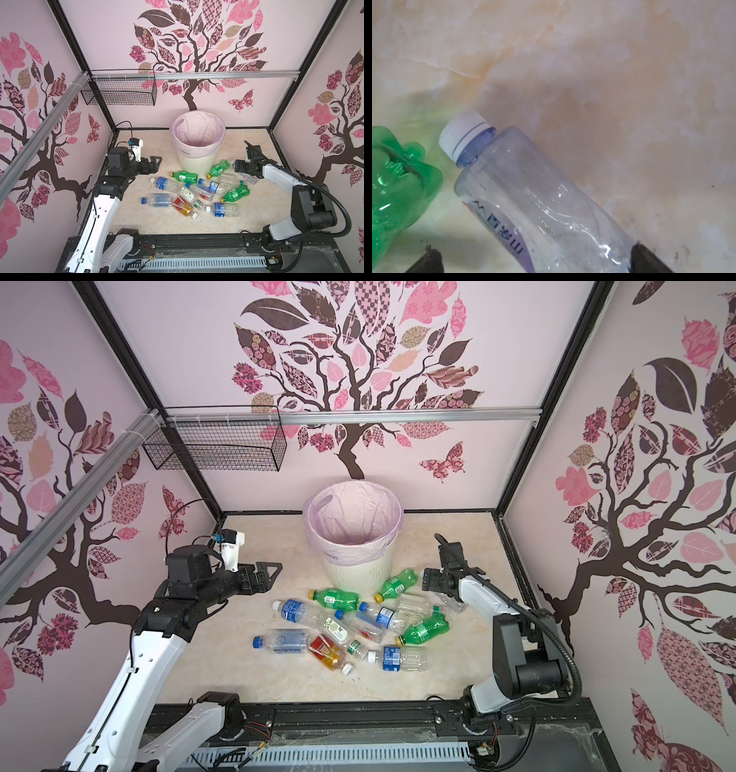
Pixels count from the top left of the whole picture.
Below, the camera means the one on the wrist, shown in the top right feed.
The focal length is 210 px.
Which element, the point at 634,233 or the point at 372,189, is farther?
the point at 634,233

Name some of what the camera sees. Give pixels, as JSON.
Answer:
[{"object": "white-capped clear bottle", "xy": [536, 199]}]

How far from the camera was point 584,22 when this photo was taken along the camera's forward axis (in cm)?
16.9

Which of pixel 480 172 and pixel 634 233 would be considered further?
pixel 634 233

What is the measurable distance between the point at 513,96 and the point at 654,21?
12.1cm

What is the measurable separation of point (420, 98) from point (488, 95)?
5.7 centimetres

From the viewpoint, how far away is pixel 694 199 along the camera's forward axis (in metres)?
0.159

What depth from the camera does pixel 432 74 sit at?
0.541 feet

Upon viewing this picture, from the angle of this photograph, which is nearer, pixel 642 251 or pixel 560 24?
pixel 642 251

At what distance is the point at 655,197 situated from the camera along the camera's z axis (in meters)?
0.159

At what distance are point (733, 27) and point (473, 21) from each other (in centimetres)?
20.0

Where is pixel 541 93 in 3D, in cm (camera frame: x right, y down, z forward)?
(-1.0, -3.1, 16.4)

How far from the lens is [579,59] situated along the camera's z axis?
167 millimetres

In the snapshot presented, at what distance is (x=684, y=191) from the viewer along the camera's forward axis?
0.160 metres

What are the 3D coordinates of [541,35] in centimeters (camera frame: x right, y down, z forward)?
(-1.1, -7.6, 16.8)

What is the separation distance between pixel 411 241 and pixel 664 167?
0.660 feet

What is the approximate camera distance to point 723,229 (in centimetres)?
15.8

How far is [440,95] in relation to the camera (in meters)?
0.164
